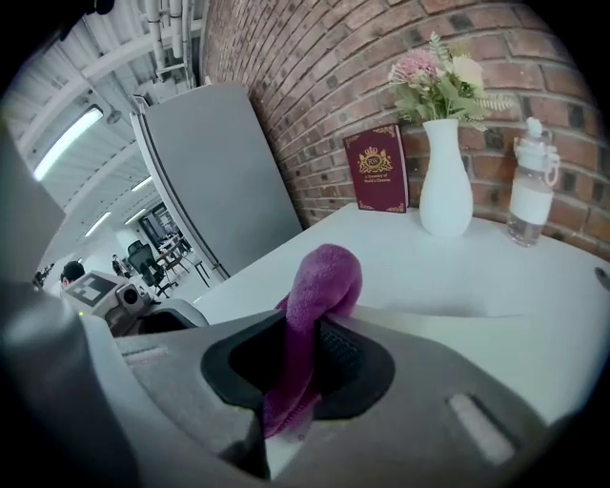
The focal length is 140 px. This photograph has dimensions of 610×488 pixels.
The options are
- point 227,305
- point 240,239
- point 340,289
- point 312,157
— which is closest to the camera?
point 340,289

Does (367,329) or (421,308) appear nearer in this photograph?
(367,329)

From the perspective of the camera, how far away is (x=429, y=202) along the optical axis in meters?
0.205

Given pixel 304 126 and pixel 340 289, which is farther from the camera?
pixel 304 126

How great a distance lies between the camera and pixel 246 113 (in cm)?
55.0

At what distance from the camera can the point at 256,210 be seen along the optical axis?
703mm

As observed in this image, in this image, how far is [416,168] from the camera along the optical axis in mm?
278

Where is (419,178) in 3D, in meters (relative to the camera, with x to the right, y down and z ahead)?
(0.303, -0.154, 0.286)

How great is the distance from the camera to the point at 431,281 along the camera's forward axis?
15.9 centimetres

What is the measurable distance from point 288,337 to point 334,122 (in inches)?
21.66

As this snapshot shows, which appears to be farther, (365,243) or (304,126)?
(304,126)

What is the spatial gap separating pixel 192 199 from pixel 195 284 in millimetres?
2357

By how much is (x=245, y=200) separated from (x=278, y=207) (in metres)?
0.180

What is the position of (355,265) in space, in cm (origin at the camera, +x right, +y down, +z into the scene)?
(4.4, 2.1, 10.9)

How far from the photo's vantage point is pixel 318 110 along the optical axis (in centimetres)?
39.3

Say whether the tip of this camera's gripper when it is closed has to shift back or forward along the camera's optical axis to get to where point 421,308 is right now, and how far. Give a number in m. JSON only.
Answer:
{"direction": "forward", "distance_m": 0.032}

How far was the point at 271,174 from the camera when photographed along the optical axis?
69.7 centimetres

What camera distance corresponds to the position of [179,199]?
0.507 meters

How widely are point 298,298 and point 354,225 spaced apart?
330 millimetres

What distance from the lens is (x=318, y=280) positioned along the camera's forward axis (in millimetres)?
99

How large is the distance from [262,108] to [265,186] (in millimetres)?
447

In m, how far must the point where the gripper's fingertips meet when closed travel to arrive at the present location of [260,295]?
0.194

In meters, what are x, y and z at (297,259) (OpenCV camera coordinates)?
(-0.005, 0.048, 0.338)

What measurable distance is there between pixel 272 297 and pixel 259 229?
524 mm

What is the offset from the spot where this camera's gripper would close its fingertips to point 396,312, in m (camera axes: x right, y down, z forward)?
(0.128, 0.039, 0.044)

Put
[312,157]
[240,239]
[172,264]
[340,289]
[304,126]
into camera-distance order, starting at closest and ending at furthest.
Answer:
[340,289]
[304,126]
[312,157]
[240,239]
[172,264]

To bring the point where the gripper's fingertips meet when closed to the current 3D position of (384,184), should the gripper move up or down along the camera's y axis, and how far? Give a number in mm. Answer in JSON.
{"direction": "up", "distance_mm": 198}
